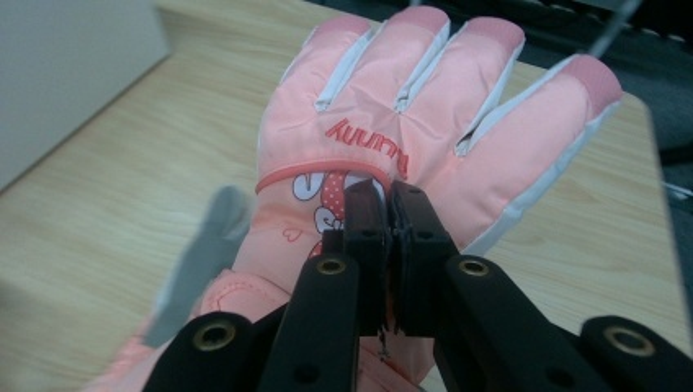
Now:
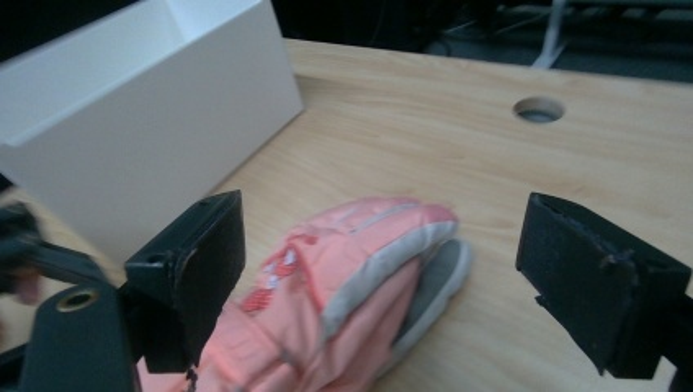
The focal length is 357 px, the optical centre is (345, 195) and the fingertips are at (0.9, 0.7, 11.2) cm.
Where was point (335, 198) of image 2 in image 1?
[218, 164]
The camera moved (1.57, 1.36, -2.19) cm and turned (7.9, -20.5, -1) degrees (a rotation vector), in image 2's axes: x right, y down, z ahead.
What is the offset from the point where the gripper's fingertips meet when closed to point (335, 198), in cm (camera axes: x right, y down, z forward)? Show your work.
Same point in image 1: (218, 164)
Lens distortion: small
Corrected for the turn = (218, 164) rotated by (-7.9, 20.5, 1) degrees = (351, 213)
Shift in x = 351 - 335 = 16 px
Pixels from centre = 351 - 345 = 6 px
Depth = (focal length * move right - pixels from centre * move ahead) / shift = (357 * 1.57 - 6 * (-2.19)) / 16 = (560.49 - (-13.14)) / 16 = 573.63 / 16 = 35.9 cm
Right of the camera = (x - centre x) * depth / focal length = (335 - 345) * 35.9 / 357 = -1.0 cm
Down from the camera = (y - centre y) * depth / focal length = (198 - 195) * 35.9 / 357 = 0.3 cm
From the fingertips = (right, down, depth) - fingertips = (-1.0, 0.3, 35.9) - (0.9, 0.7, 11.2) = (-1.9, -0.4, 24.7) cm
If I closed now, would that point be between the fingertips? no
